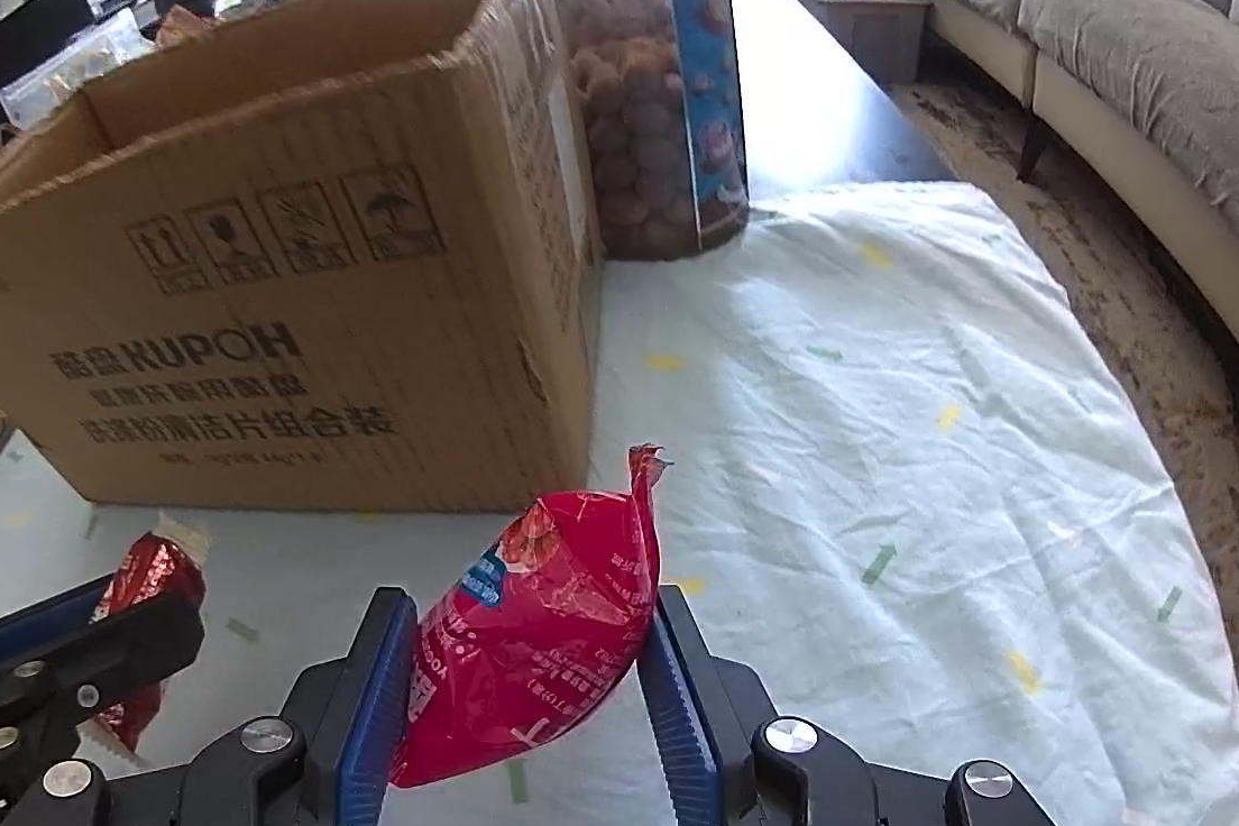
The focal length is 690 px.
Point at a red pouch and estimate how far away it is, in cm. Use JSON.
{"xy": [528, 643], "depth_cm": 10.0}
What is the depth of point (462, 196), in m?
0.136
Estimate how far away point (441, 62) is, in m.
0.115
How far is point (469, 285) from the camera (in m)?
0.153
